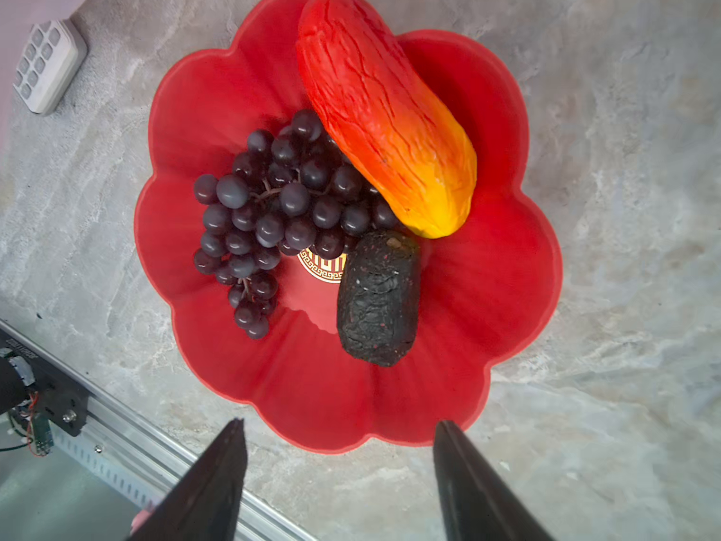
The real-world width of the white keypad is close to 42 mm.
Along its longest axis, the white keypad measures 78 mm.
As the crow flies, the red plate at pixel (x=524, y=267) to the white keypad at pixel (x=49, y=66) is 366 mm.
Between the white keypad and the red-yellow mango, the more distant from the lens is the white keypad.
